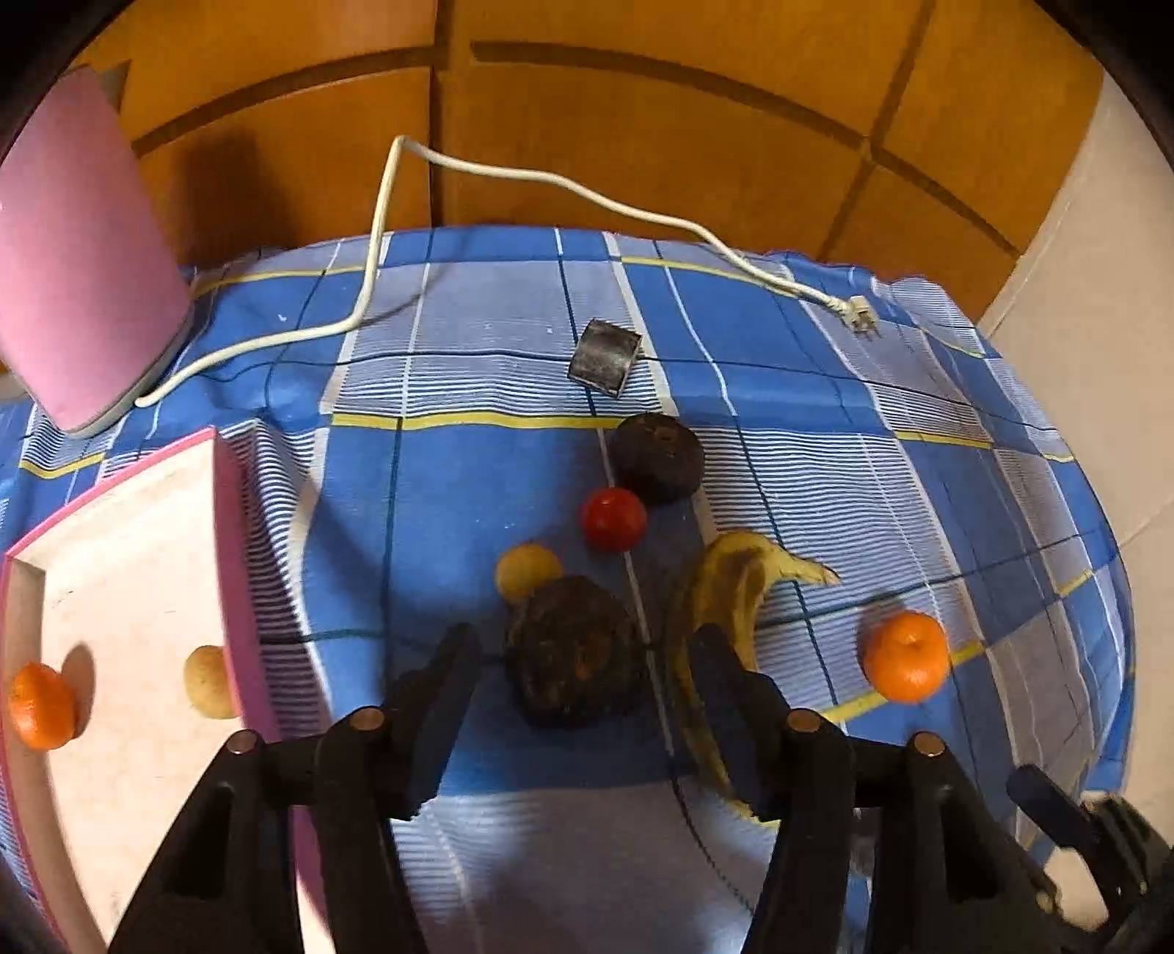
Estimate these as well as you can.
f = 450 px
(1) How long would a straight line from the red tomato at column 613, row 518 to the pink-rimmed white tray at column 228, row 528 be? Use a full sentence.
Solution: The distance from the red tomato to the pink-rimmed white tray is 15 centimeters.
(2) Width across the small grey cylinder, please. Use a full sentence.
Solution: Width-wise, the small grey cylinder comes in at 3 centimeters.
(3) How far is the dark round fruit at column 657, row 458 from the small yellow fruit at column 527, row 572? Use a full sentence.
Solution: The distance separating the dark round fruit at column 657, row 458 and the small yellow fruit at column 527, row 572 is roughly 7 centimeters.
(4) the dark round fruit at column 657, row 458 vs the banana, which is further away
Use a full sentence.
Solution: Ranking the dark round fruit at column 657, row 458 and the banana by depth, the farther comes out as the dark round fruit.
(5) Which one is more in the foreground, the plug or the small grey cylinder? Use a full sentence.
Solution: Measured from the camera, the closer of the plug and the small grey cylinder is the small grey cylinder.
